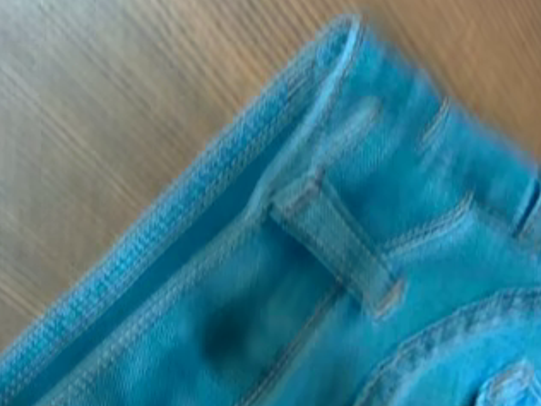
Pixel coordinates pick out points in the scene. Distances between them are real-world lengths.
Measured point to point, pixel 375,170 and pixel 103,14 are 0.091 m apart.
Seen from the camera, pixel 269,129 lies at a depth of 0.168 m.
The range from the camera to pixel 132,221 is 0.166 m.
From the look of it, pixel 375,170 is 0.177 m from the camera.
Measured from the camera, pixel 201,134 is 0.165 m away.
